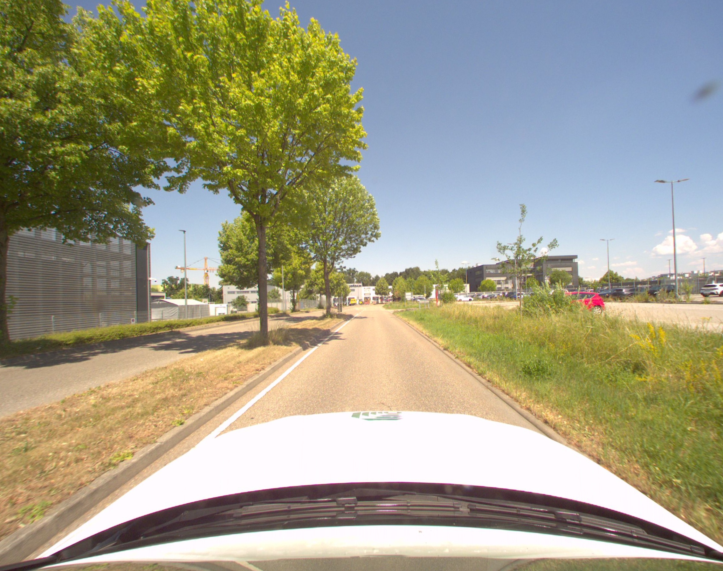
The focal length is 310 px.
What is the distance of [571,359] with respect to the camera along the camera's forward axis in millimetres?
5755

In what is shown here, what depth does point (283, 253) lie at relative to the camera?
26113 mm

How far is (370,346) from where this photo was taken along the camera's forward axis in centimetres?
960

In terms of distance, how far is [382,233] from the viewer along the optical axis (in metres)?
23.1

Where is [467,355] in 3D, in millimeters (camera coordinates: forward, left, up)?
(6912, -2423, -1588)

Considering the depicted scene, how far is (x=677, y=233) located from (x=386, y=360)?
31.5 meters

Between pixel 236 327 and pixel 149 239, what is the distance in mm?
6390

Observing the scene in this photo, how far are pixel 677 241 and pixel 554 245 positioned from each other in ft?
75.8

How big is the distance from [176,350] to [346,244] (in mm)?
15831

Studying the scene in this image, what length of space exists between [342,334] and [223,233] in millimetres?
15456

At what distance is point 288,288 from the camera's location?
117 ft

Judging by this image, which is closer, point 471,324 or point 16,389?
point 16,389

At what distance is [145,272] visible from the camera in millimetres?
29310

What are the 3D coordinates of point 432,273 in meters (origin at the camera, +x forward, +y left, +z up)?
(27.73, -6.47, 1.05)

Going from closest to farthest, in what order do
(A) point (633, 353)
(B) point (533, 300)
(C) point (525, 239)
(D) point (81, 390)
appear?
(A) point (633, 353)
(D) point (81, 390)
(C) point (525, 239)
(B) point (533, 300)

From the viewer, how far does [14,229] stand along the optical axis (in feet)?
28.7

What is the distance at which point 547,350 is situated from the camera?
6.70m

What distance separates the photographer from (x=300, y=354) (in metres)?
8.52

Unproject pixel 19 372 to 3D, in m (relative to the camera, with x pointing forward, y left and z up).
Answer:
(6.96, 7.45, -1.87)

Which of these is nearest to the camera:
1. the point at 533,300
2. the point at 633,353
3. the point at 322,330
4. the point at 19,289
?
the point at 633,353

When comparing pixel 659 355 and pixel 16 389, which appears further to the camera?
pixel 16 389

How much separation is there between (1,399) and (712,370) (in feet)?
33.5

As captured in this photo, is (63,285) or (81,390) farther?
(63,285)
